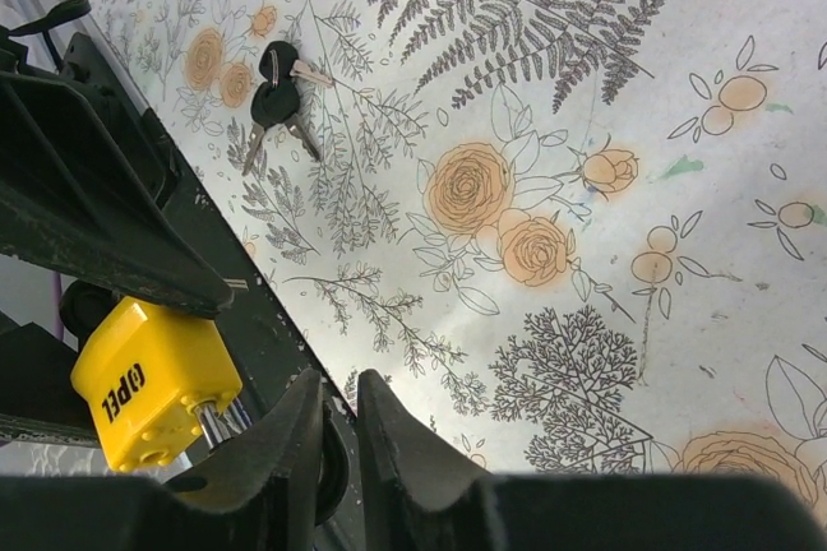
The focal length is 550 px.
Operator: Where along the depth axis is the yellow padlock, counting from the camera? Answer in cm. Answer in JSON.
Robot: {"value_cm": 14.3}
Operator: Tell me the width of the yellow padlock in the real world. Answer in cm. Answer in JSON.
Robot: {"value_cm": 4.5}
